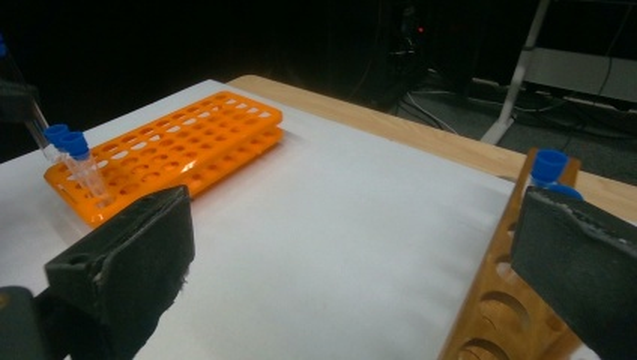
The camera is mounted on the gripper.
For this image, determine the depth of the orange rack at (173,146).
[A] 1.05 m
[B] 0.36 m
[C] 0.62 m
[B]
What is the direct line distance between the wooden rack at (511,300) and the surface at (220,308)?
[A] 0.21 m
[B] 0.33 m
[A]
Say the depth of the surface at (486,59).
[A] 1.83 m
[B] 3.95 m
[A]
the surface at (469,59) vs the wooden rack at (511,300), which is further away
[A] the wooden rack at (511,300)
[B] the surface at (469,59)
[B]
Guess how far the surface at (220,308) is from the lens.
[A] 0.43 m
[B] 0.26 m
[B]
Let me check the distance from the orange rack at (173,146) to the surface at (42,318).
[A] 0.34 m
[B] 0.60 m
[A]
